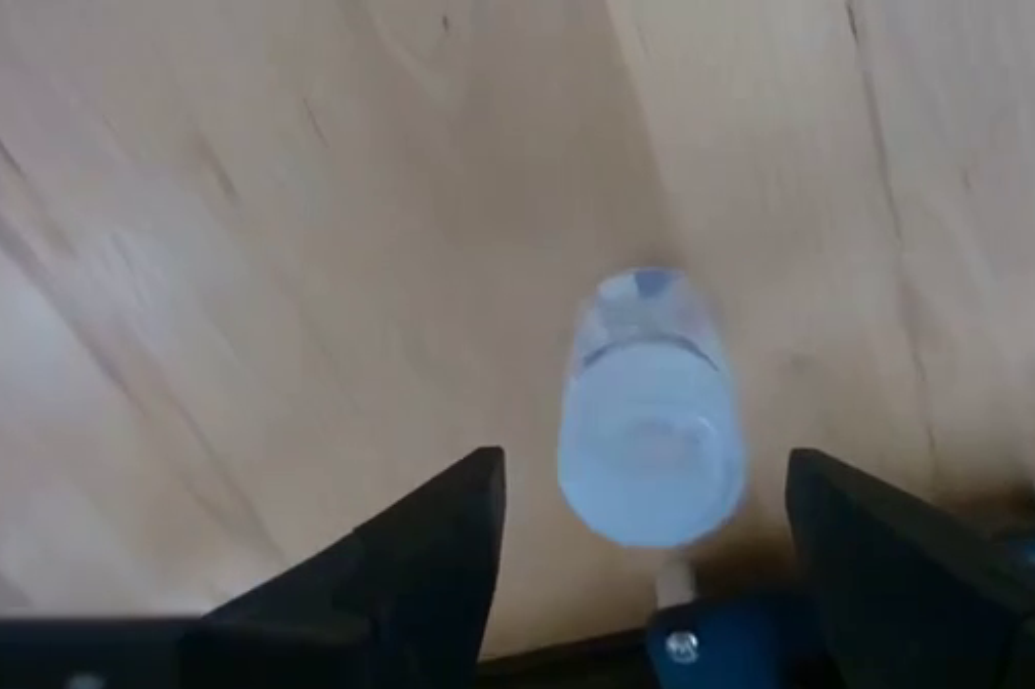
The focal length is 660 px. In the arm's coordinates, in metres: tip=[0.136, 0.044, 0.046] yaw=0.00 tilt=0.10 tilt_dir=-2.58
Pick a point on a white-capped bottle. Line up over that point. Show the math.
White-capped bottle: pixel (648, 419)
Where the gripper would land: (653, 472)
Error right in the picture ≈ -0.001 m
Error up in the picture ≈ 0.010 m
Picture right, in the arm's axes = (cos(yaw), sin(yaw)) = (cos(0.00), sin(0.00)) = (1.000, 0.000)
Picture up, in the arm's axes = (-sin(yaw), cos(yaw)) = (0.000, 1.000)
Move = error right × picture right + error up × picture up = -0.001 × (1.000, 0.000) + 0.010 × (0.000, 1.000) = (-0.001, 0.010) m
Target = tip + move = (0.136, 0.044) + (-0.001, 0.010) = (0.135, 0.054) m
Length of the move = √((-0.001)² + 0.010²) = 0.010 m
Lined up to begin with (within 0.02 m)? 0.010 < 0.02, so yes
